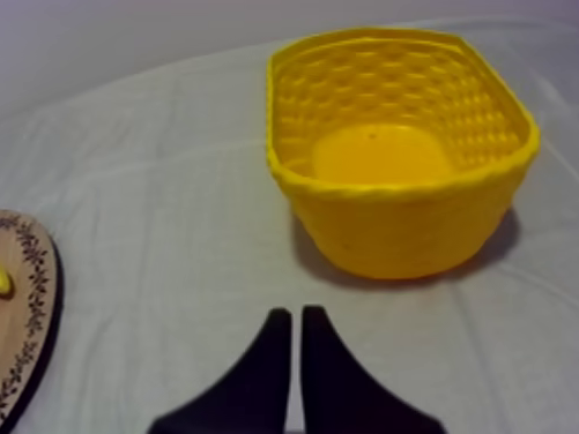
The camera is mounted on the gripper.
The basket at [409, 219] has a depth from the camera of 24 cm.
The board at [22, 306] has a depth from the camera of 32 cm.
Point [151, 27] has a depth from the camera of 56 cm.
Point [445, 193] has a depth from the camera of 23 cm.
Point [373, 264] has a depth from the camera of 29 cm.
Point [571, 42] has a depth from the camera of 55 cm.
